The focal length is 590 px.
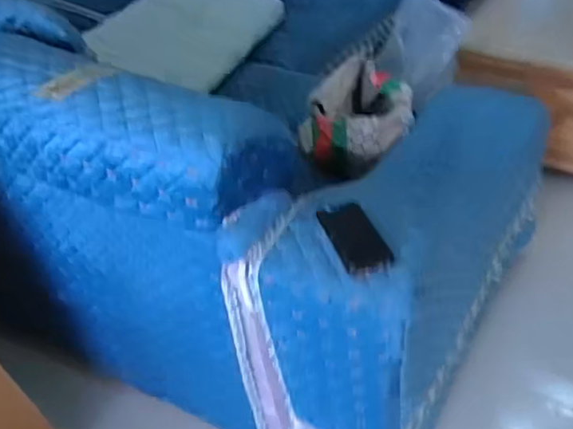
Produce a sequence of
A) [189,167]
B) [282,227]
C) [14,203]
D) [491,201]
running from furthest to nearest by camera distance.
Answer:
[491,201] → [14,203] → [282,227] → [189,167]

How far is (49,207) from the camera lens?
3.827 ft

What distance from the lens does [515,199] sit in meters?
1.459

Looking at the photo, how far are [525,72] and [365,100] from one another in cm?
73.9

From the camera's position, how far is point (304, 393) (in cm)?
107.6

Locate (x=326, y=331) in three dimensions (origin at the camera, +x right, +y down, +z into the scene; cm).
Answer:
(6.4, 18.4, 92.6)

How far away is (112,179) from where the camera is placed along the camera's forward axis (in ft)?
3.217

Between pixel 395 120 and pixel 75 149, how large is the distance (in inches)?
28.70

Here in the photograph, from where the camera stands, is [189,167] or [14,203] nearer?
[189,167]

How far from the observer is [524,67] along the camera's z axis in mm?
1956

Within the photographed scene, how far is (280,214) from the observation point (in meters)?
1.022

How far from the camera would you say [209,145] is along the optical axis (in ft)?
2.924

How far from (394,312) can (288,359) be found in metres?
0.256

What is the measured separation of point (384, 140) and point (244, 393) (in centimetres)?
65.5

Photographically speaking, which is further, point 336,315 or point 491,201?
point 491,201

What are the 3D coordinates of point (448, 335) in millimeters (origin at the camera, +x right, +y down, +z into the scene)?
(348, 259, 1232)

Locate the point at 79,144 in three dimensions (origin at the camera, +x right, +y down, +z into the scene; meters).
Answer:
(-0.313, -0.103, 0.987)

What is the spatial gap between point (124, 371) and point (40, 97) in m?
0.807

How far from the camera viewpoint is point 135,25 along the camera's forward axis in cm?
196.1

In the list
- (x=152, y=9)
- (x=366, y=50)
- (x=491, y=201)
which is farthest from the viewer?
(x=152, y=9)

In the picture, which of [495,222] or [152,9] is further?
[152,9]

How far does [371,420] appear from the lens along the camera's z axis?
1021 mm

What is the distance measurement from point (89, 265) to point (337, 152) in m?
0.581
